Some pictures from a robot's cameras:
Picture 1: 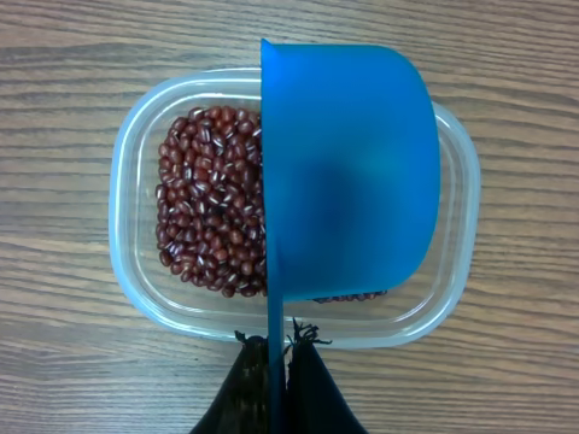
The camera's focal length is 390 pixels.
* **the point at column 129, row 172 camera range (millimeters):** 165
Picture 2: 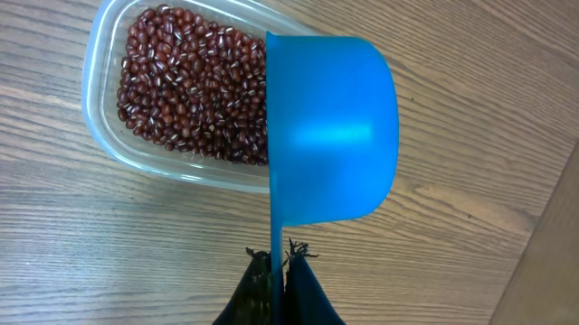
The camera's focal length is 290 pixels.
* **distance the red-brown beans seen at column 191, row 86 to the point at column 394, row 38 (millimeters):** 204
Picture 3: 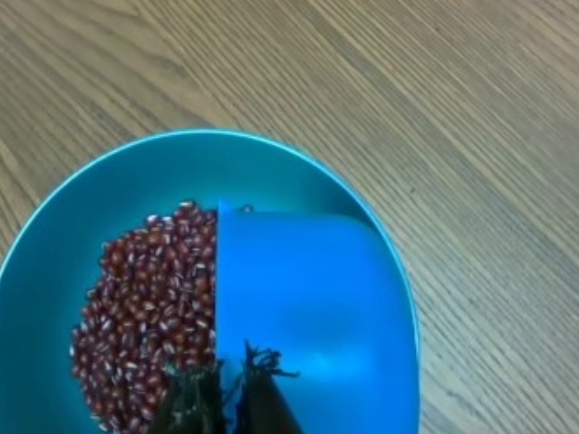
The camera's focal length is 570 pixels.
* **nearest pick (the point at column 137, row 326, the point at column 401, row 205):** point at column 137, row 326
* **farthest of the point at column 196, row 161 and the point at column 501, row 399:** point at column 501, row 399
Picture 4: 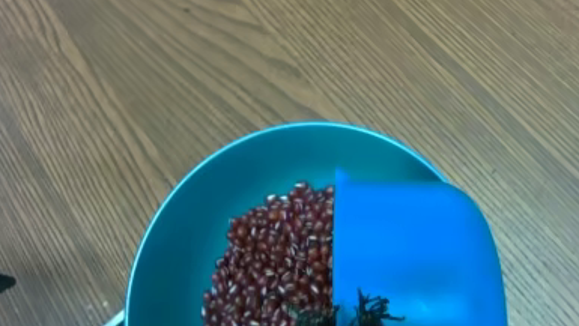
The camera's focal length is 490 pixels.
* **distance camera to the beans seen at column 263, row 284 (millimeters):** 271
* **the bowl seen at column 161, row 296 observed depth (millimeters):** 251
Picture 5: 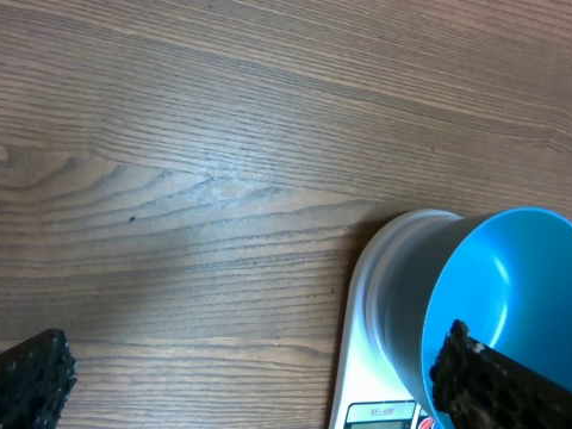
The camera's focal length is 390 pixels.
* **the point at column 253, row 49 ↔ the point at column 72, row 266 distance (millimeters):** 202
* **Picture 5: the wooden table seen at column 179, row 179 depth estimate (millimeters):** 272
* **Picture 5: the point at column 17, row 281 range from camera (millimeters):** 234
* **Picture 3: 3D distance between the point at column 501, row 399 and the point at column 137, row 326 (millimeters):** 192
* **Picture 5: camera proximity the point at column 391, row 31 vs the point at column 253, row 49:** point at column 253, row 49
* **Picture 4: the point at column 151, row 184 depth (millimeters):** 361
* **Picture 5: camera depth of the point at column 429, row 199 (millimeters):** 359
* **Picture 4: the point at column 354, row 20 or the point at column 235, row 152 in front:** point at column 235, row 152
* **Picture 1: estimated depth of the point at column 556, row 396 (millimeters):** 269
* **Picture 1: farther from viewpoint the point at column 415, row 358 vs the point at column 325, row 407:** point at column 415, row 358
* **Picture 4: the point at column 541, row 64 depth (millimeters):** 332
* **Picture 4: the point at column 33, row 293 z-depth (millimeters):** 354
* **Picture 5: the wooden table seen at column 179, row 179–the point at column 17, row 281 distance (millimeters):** 122
